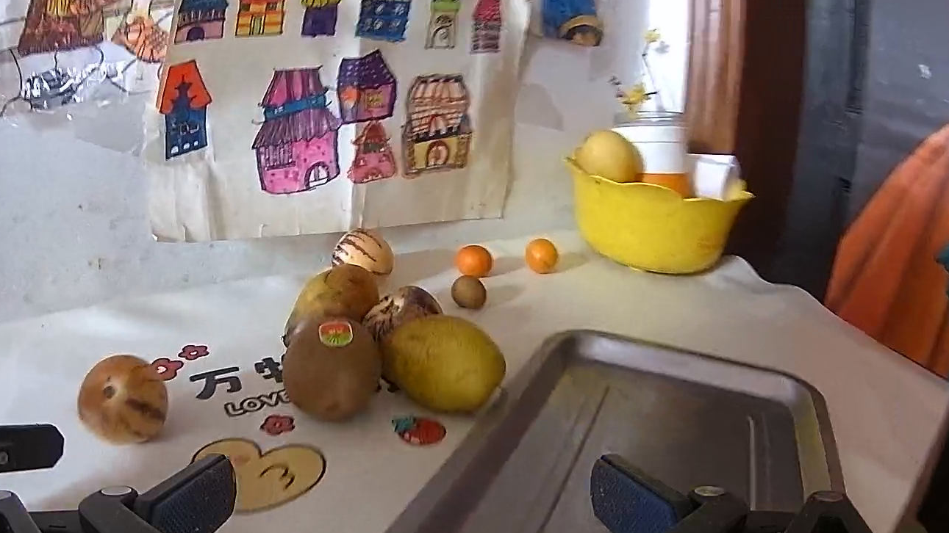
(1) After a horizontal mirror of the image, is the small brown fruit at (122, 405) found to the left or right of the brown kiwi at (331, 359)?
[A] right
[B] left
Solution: A
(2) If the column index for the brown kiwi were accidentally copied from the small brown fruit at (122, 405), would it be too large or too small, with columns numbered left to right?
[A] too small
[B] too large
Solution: A
